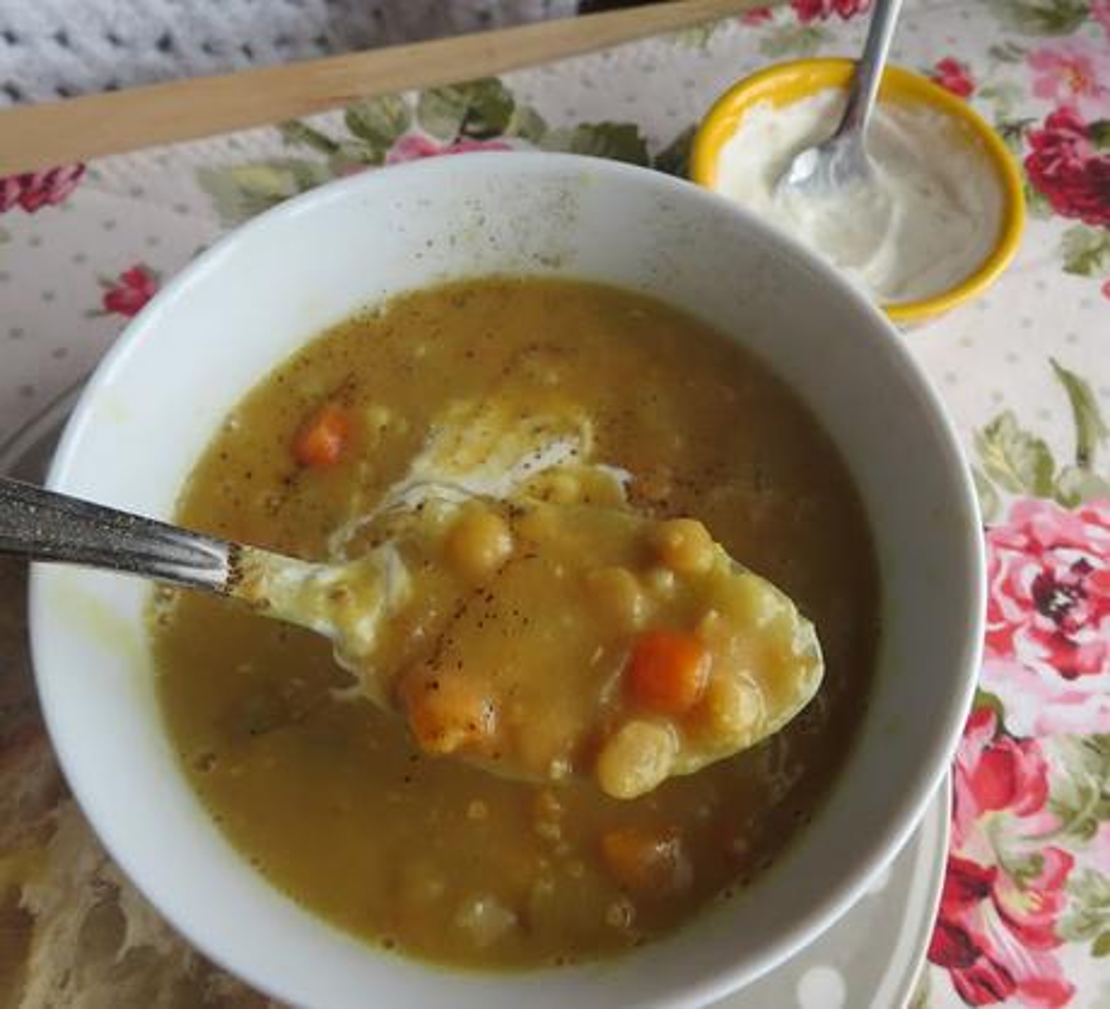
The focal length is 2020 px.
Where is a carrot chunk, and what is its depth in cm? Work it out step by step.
Pixel: (667, 672)
Edge pixels: (633, 701), (700, 643)
Size in pixels = sqrt((700 - 633)^2 + (701 - 643)^2) = 89 px
Real size: about 1.3 cm
Depth = focal length * real size / size in pixels = 2020 * 1.3 / 89 = 29.5 cm
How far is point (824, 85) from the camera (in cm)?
41.5
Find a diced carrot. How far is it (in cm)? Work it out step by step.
Pixel: (447, 713)
Edge pixels: (401, 681), (491, 742)
Size in pixels = sqrt((491 - 401)^2 + (742 - 681)^2) = 109 px
Real size: about 1.6 cm
Depth = focal length * real size / size in pixels = 2020 * 1.6 / 109 = 29.7 cm
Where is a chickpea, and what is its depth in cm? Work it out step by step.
Pixel: (635, 759)
Edge pixels: (602, 788), (672, 730)
Size in pixels = sqrt((672 - 602)^2 + (788 - 730)^2) = 91 px
Real size: about 1.3 cm
Depth = focal length * real size / size in pixels = 2020 * 1.3 / 91 = 28.9 cm
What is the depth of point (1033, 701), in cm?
36.3
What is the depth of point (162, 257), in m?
0.388
